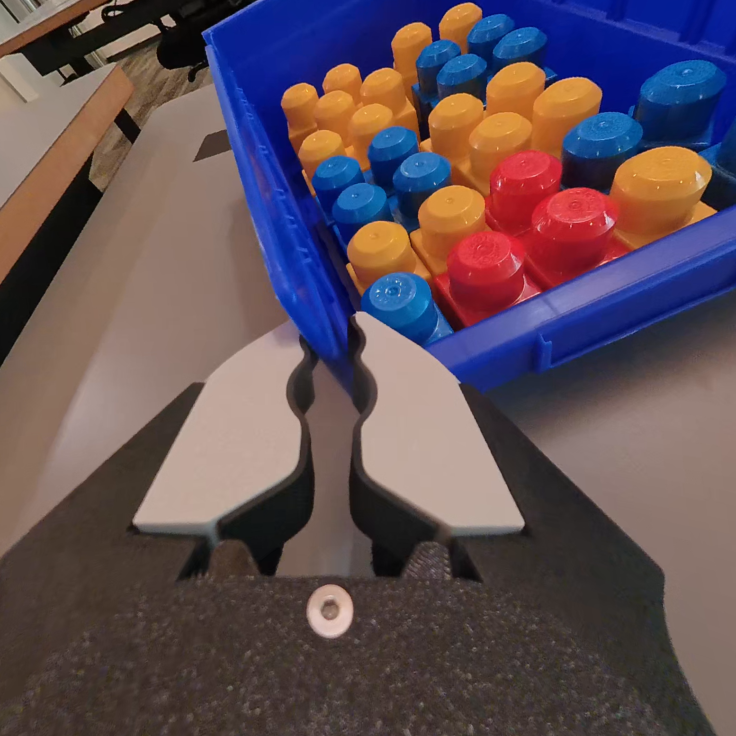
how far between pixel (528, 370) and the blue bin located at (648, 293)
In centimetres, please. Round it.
About 4 centimetres
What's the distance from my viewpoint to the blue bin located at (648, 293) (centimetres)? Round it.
About 13 centimetres
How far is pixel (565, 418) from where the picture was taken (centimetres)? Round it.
About 17 centimetres
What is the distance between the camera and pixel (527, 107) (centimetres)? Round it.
About 19 centimetres
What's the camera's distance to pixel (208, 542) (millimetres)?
About 61 millimetres
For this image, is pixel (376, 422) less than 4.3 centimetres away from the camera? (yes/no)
No
